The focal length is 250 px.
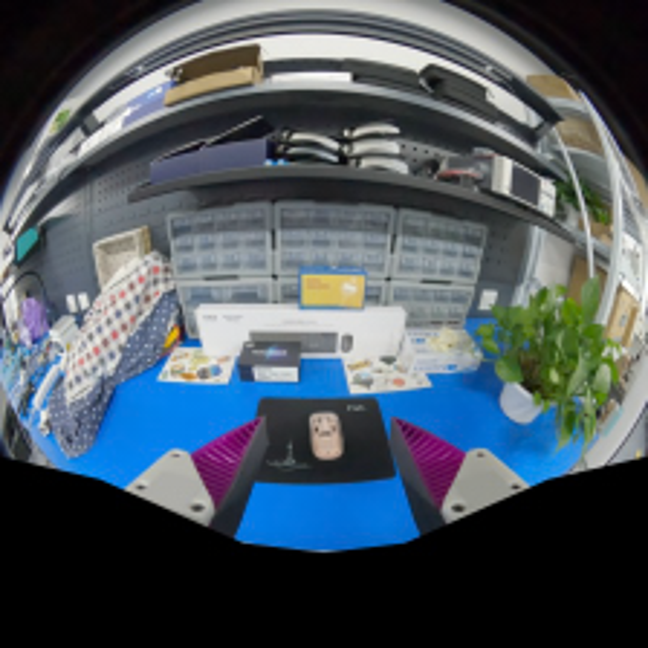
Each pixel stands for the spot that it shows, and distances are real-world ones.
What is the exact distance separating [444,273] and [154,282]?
0.840 m

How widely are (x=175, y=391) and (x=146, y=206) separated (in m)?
0.631

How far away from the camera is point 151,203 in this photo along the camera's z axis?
24.91 inches

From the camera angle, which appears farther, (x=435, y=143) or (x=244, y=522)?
(x=435, y=143)

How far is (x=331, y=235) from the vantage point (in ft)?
1.905

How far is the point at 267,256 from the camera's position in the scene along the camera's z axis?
1.965 ft

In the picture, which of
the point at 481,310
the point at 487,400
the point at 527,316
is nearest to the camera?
the point at 527,316

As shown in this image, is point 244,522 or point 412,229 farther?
point 412,229

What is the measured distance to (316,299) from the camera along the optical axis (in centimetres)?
58.9

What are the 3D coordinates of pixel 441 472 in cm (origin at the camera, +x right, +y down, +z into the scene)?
(4.9, 6.3, 8.4)

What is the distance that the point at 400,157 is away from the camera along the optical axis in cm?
45.9

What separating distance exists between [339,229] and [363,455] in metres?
0.491

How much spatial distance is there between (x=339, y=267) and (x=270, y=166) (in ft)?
1.016

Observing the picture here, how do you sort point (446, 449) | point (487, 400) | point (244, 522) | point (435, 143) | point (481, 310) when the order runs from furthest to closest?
point (481, 310) → point (435, 143) → point (487, 400) → point (244, 522) → point (446, 449)

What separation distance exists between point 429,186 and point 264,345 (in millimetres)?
517

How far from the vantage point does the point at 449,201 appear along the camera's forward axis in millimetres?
669

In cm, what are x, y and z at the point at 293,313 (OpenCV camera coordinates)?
(-7.5, -2.3, 60.7)

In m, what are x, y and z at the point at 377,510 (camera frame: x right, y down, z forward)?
(0.085, 0.303, 0.318)

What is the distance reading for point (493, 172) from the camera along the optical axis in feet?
1.186

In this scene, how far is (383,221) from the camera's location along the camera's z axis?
1.841ft

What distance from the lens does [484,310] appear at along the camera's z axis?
881 millimetres

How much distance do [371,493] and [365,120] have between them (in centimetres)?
89.7

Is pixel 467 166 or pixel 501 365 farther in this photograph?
pixel 467 166
